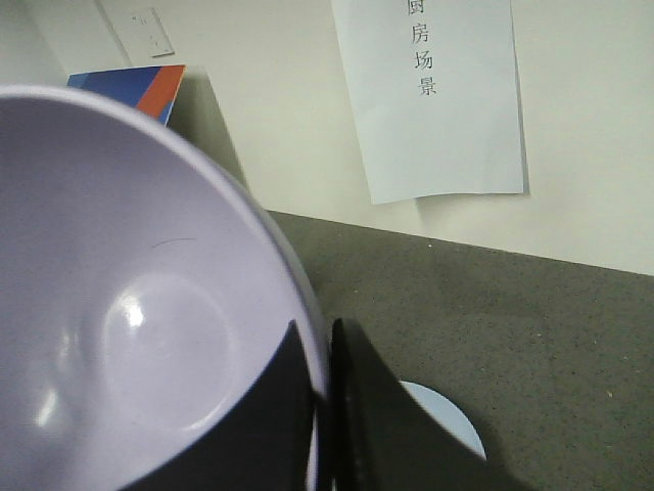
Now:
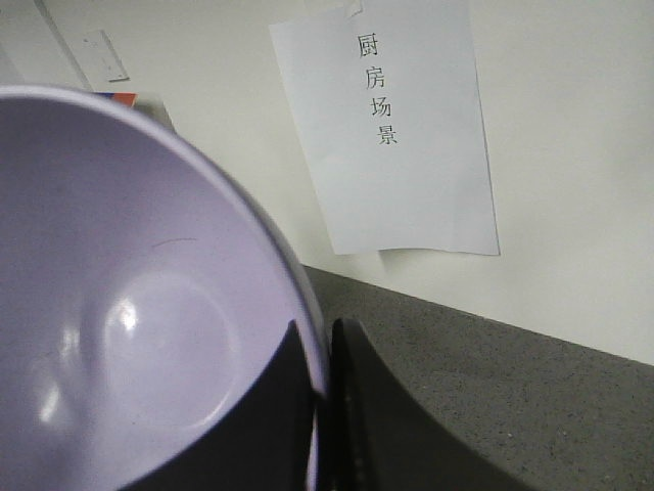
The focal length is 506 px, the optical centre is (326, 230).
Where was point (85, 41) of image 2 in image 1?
[132, 19]
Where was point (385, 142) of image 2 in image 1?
[425, 93]
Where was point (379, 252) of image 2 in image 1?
[415, 199]
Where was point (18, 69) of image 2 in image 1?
[58, 51]
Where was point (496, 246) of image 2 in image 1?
[523, 183]
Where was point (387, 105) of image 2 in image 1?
[429, 58]
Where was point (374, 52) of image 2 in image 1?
[421, 10]
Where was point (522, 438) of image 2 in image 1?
[554, 336]
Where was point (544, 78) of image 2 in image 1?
[570, 25]
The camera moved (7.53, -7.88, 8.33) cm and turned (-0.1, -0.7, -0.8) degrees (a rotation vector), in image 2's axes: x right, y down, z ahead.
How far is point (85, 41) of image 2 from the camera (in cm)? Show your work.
Match in image 1: (132, 19)
Lens distortion: small
Corrected for the turn = (132, 19) rotated by (0.1, 0.7, 0.8) degrees = (142, 16)
Shift in x = 142 - 85 = 57 px
Pixels from centre = 142 - 326 = -184 px
Depth = (focal length * move right - pixels from centre * move ahead) / shift = (506 * 7.53 - (-184) * 8.33) / 57 = (3810.18 - (-1532.72)) / 57 = 5342.9 / 57 = 93.7 cm
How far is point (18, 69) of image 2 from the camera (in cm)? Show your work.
Match in image 1: (58, 51)
Lens distortion: small
Corrected for the turn = (58, 51) rotated by (0.1, 0.7, 0.8) degrees = (68, 47)
Shift in x = 68 - 18 = 50 px
Pixels from centre = 68 - 326 = -258 px
Depth = (focal length * move right - pixels from centre * move ahead) / shift = (506 * 7.53 - (-258) * 8.33) / 50 = (3810.18 - (-2149.14)) / 50 = 5959.32 / 50 = 119.2 cm
